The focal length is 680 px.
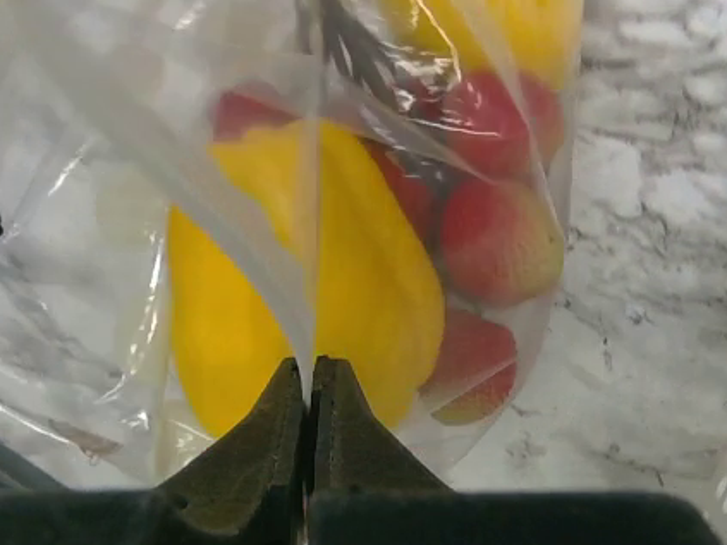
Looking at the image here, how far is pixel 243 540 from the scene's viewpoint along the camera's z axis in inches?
1.93

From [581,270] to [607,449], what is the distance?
0.074m

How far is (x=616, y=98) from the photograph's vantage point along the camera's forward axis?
0.270 metres

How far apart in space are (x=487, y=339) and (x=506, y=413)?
0.116 ft

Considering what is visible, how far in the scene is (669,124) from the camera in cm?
26.5

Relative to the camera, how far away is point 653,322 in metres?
0.270

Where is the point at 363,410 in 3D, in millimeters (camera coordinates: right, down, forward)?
(0, 22, 108)

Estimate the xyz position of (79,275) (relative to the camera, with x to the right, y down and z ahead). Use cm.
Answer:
(-15.0, 0.2, 35.3)

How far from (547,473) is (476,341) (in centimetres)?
6.5

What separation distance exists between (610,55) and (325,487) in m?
0.245

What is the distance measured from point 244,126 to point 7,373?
0.819ft

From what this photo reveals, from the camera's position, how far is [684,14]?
0.262 m

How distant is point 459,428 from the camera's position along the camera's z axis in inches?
11.43

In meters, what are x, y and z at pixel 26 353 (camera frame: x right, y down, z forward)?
(-0.187, 0.045, 0.367)

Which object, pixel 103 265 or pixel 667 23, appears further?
pixel 103 265

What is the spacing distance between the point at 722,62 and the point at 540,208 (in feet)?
0.282

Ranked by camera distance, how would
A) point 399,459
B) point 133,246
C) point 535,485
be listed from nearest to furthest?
point 399,459
point 535,485
point 133,246

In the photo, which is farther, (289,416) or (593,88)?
(593,88)

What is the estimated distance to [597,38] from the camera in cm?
27.1

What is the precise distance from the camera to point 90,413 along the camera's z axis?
1.166 ft

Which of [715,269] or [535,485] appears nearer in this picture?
[715,269]

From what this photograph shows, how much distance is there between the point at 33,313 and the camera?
36.4 centimetres

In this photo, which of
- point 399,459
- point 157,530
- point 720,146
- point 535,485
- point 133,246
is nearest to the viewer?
point 157,530
